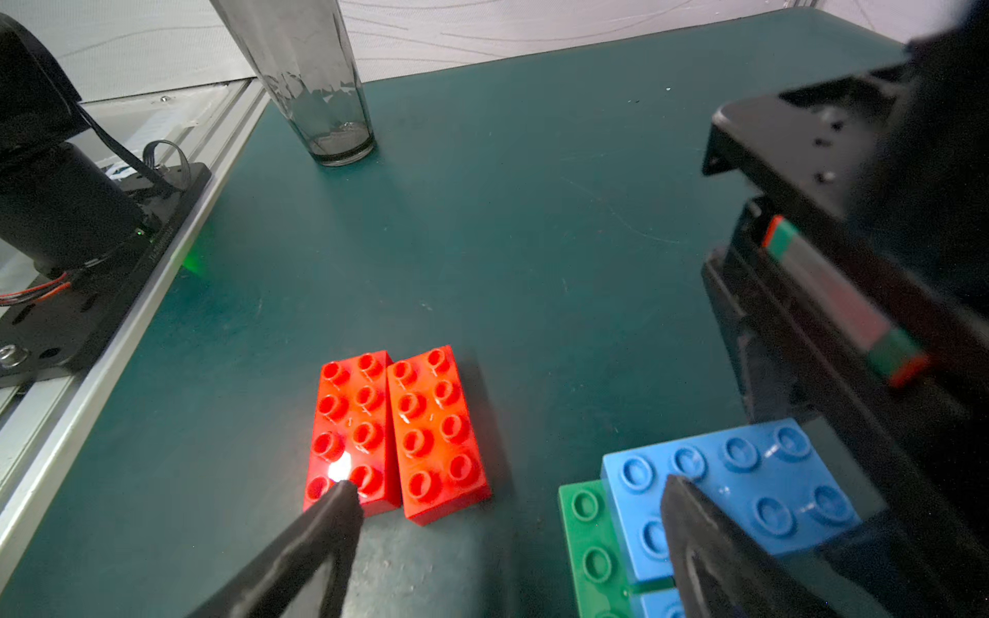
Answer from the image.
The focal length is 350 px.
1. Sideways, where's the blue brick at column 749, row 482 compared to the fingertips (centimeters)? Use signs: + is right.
7.7
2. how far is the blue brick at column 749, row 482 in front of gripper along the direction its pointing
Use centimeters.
1.1
